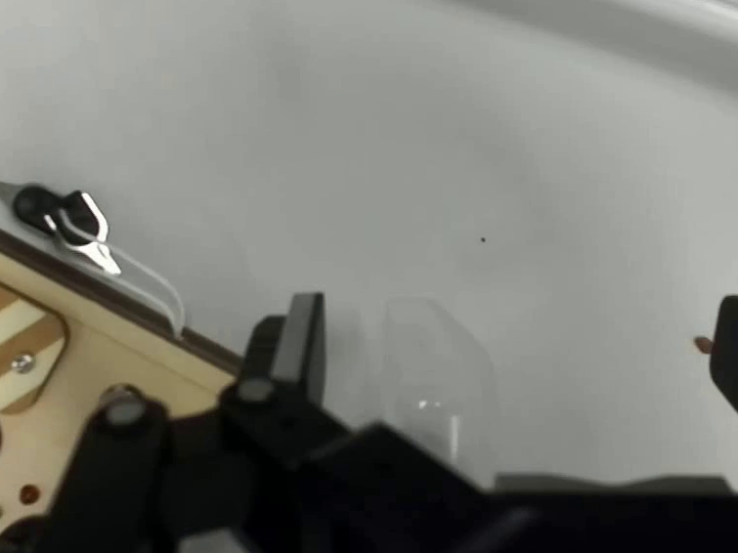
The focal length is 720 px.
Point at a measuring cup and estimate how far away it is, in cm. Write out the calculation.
Pixel: (439, 364)
Edges: (379, 391), (495, 391)
Apparent size = 495 - 379 = 116 px
Physical size ≈ 4.1 cm
Distance = focal length * physical size / apparent size = 720 * 4.1 / 116 = 25.4 cm
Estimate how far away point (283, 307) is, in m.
0.25
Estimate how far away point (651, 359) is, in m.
0.26
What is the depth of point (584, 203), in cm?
25.8
